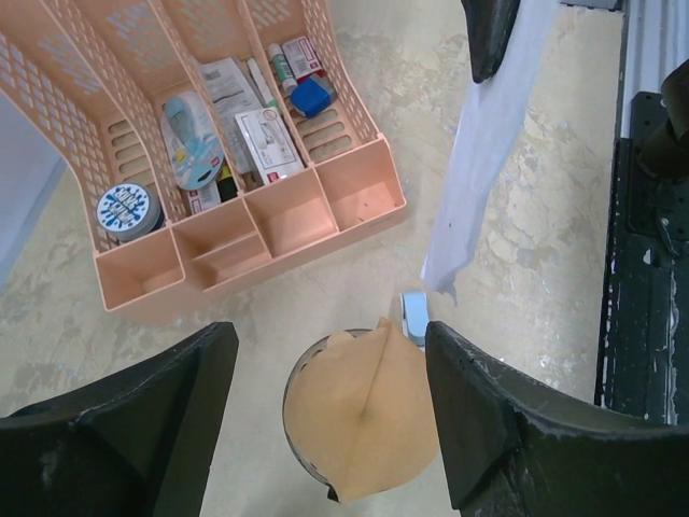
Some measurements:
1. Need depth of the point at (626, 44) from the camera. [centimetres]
57.1
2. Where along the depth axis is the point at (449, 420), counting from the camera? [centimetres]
11.3
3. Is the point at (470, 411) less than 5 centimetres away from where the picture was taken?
no
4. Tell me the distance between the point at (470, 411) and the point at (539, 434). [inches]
1.3
